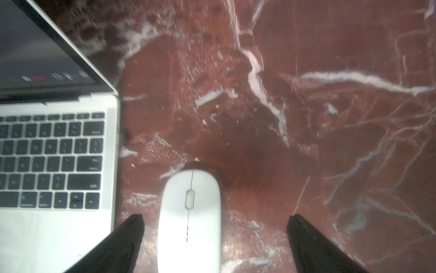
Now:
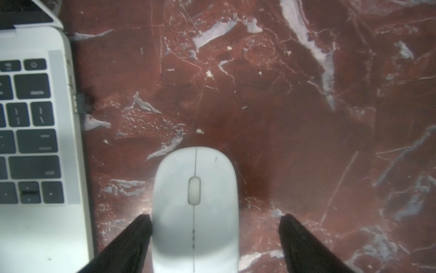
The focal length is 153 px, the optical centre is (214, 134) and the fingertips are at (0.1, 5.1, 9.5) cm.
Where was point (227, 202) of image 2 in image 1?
[213, 209]
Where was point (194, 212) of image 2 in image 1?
[189, 214]
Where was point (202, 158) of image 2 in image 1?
[196, 177]
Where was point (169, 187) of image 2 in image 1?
[172, 197]
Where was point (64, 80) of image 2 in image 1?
[114, 125]
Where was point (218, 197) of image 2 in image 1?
[207, 205]
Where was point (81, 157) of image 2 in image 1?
[115, 175]
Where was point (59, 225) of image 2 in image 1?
[92, 226]
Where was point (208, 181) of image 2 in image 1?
[200, 193]
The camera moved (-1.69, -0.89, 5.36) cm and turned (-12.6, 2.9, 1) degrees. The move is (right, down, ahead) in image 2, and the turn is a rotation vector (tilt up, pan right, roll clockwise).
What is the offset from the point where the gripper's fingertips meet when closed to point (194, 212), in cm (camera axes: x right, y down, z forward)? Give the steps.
Same point in image 1: (189, 214)
Lens distortion: small
Corrected for the turn = (189, 214) rotated by (12.6, -2.9, -1) degrees = (184, 176)
Shift in y = 176 - 212 = -36 px
Pixels from centre = 176 - 134 = 42 px
Depth = (focal length * move down - pixels from centre * move ahead) / shift = (153 * (-0.89) - 42 * 5.36) / (-36) = (-136.17 - 225.12) / (-36) = -361.29 / (-36) = 10.0 cm
Right of the camera: about -1.3 cm
Down from the camera: about 4.7 cm
Offset = (right, down, depth) - fingertips = (-1.3, 4.7, 10.0) - (0.1, 5.1, 9.5) = (-1.4, -0.4, 0.5) cm
Would closing now pinch that exact spot? maybe
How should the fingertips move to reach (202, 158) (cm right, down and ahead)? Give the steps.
Same point in image 1: (196, 177)
Lens distortion: small, but non-square pixels can throw off triangulation
Estimated depth: about 10.3 cm
Right of the camera = (x - centre x) * depth / focal length = (202 - 214) * 10.3 / 153 = -0.8 cm
Down from the camera = (y - centre y) * depth / focal length = (158 - 134) * 10.3 / 153 = 1.6 cm
Offset = (right, down, depth) - fingertips = (-0.8, 1.6, 10.3) - (0.1, 5.1, 9.5) = (-0.9, -3.5, 0.8) cm
Would closing now pinch that exact spot? no
